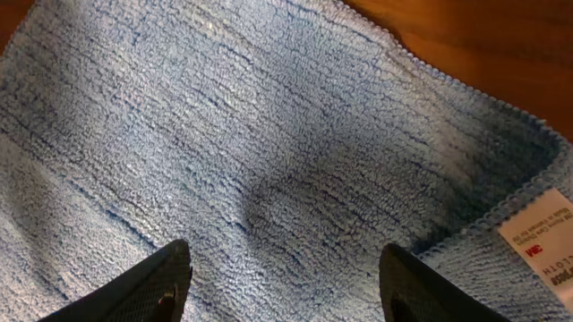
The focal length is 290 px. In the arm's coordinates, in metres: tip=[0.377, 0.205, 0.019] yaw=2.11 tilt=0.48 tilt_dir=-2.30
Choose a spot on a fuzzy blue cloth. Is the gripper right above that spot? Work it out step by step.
Fuzzy blue cloth: pixel (237, 125)
Spot straight below the gripper: (294, 243)
Error right in the image ≈ -0.025 m
Error up in the image ≈ 0.051 m
Image right, in the arm's axes = (cos(yaw), sin(yaw)) = (cos(2.11), sin(2.11)) = (-0.513, 0.858)
Image up, in the arm's axes = (-sin(yaw), cos(yaw)) = (-0.858, -0.513)
Move = error right × image right + error up × image up = -0.025 × (-0.513, 0.858) + 0.051 × (-0.858, -0.513) = (-0.031, -0.048) m
Target = tip + move = (0.377, 0.205) + (-0.031, -0.048) = (0.346, 0.157) m
Length of the move = √((-0.031)² + (-0.048)²) = 0.057 m
Lined up (within 0.02 m)? 0.057 ≥ 0.02, so no
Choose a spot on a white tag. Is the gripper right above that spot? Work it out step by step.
White tag: pixel (535, 232)
Spot straight below the gripper: (294, 243)
Error right in the image ≈ 0.086 m
Error up in the image ≈ 0.011 m
Image right, in the arm's axes = (cos(yaw), sin(yaw)) = (cos(2.11), sin(2.11)) = (-0.513, 0.858)
Image up, in the arm's axes = (-sin(yaw), cos(yaw)) = (-0.858, -0.513)
Move = error right × image right + error up × image up = 0.086 × (-0.513, 0.858) + 0.011 × (-0.858, -0.513) = (-0.054, 0.068) m
Target = tip + move = (0.377, 0.205) + (-0.054, 0.068) = (0.323, 0.273) m
Length of the move = √((-0.054)² + 0.068²) = 0.087 m
Lined up (within 0.02 m)? 0.087 ≥ 0.02, so no
